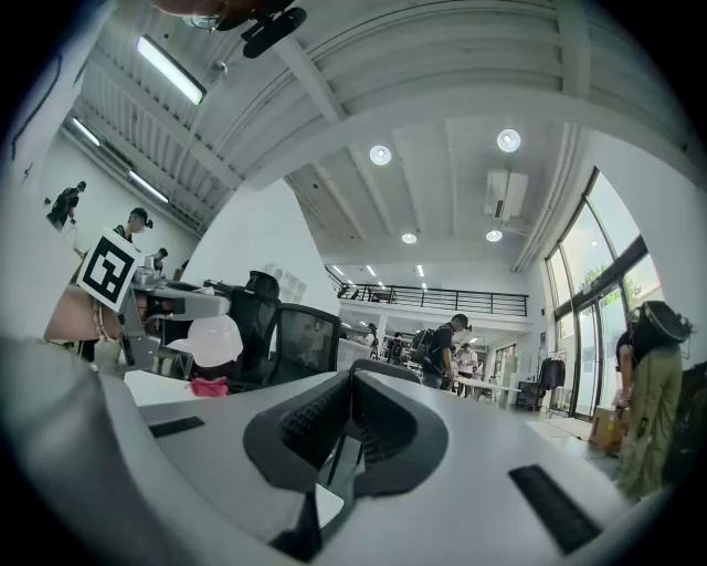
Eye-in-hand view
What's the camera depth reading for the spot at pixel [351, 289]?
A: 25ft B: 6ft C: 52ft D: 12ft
A
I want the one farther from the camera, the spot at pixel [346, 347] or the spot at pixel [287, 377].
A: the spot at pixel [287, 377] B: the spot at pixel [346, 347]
B
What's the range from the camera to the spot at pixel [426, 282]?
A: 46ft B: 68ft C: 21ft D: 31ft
C
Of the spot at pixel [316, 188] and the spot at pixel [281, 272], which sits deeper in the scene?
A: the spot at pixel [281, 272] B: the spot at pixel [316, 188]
B
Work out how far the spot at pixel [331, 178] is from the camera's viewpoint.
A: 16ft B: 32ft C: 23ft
A
